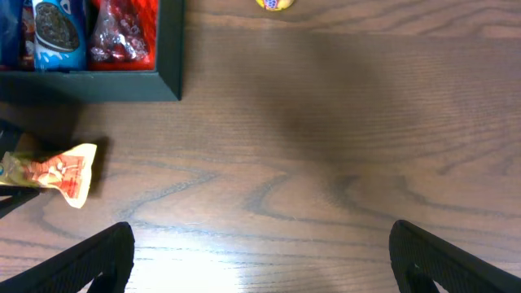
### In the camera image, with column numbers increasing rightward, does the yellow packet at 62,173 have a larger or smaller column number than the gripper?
smaller

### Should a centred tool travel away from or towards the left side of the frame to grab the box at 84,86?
towards

